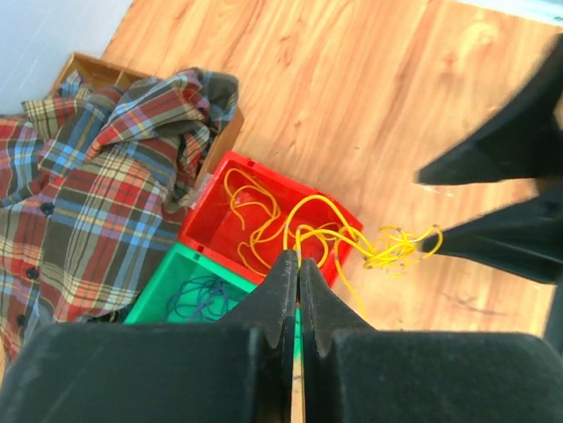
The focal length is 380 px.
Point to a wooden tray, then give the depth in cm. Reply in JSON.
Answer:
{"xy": [88, 63], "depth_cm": 54.6}

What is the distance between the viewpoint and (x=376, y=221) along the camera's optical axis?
0.48 meters

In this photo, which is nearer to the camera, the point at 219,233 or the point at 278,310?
the point at 278,310

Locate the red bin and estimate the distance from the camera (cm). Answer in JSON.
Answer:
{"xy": [211, 220], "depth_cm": 47.5}

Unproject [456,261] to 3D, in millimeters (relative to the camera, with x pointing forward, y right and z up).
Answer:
(455, 216, -61)

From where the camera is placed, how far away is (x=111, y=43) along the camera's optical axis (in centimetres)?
60.5

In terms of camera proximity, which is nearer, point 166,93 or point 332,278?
point 166,93

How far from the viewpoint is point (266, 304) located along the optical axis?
0.306 ft

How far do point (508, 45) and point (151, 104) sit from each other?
1.581 ft

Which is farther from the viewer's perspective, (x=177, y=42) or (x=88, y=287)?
(x=177, y=42)

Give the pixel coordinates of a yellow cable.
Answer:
(321, 211)

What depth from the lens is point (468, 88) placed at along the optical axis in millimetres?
507

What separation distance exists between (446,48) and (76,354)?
604mm

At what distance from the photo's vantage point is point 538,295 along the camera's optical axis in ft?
1.42

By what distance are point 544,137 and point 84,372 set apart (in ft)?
0.90

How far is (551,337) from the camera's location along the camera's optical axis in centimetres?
42.2

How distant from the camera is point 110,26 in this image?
598 mm

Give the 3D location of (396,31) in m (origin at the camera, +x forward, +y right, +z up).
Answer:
(0.543, 0.167, 0.261)

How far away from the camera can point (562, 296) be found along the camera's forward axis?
431 millimetres

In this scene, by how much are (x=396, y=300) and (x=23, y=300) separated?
42.4cm
